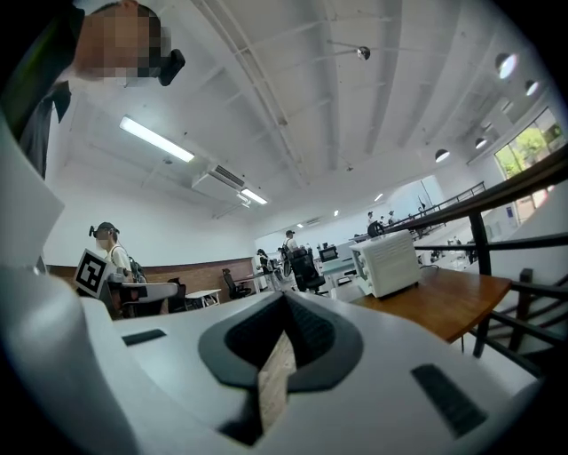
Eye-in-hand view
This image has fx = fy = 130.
Query: Please tell me the depth of the spot at pixel (208, 221) as seen from the camera.
[1] 359 cm [2] 594 cm
Result: [1] 359 cm
Query: What's the z-distance of the spot at pixel (263, 139) from the camera?
[1] 400 cm [2] 160 cm [3] 101 cm [4] 253 cm
Result: [4] 253 cm
Query: Less than 600 cm from the camera: is that where the spot at pixel (286, 161) is?
[1] Yes [2] No
Result: [1] Yes
Query: Which is further into the scene, the spot at pixel (207, 293) or the spot at pixel (242, 166)?
[1] the spot at pixel (242, 166) [2] the spot at pixel (207, 293)
Result: [1] the spot at pixel (242, 166)
